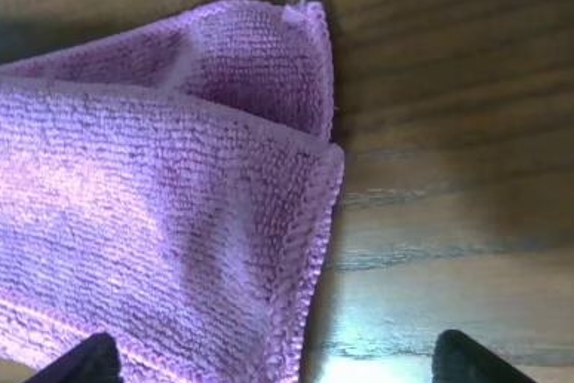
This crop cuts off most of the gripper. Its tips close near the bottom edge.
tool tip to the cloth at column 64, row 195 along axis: 45mm.
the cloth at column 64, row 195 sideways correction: 55mm to the left.
